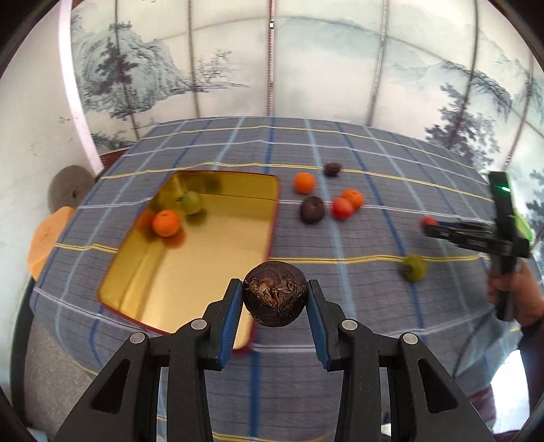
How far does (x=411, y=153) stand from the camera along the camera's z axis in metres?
0.505

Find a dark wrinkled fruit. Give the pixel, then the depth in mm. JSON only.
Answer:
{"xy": [275, 293], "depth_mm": 99}

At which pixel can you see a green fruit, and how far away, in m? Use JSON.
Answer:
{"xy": [413, 268], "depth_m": 0.219}

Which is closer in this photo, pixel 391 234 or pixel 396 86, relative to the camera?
pixel 391 234

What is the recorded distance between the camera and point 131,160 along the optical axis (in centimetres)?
44.4

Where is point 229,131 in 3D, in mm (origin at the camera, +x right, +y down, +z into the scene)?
(-120, -277, 532)

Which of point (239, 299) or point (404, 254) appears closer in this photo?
point (239, 299)

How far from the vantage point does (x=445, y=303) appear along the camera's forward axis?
0.672 ft

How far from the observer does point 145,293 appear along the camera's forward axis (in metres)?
0.218

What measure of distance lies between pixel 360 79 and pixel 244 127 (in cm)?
64.7

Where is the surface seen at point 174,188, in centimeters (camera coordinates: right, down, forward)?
(-15.9, -6.8, 30.8)

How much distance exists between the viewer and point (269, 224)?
298 millimetres

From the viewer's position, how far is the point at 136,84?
0.848 metres

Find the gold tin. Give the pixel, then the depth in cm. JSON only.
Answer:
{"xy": [217, 183], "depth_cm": 31.9}

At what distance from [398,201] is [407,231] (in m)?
0.080

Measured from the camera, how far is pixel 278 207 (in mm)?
322

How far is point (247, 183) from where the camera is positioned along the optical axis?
0.311 meters

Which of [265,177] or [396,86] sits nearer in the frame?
[265,177]

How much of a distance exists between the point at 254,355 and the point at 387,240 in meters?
0.241

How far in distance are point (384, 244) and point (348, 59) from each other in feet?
2.890
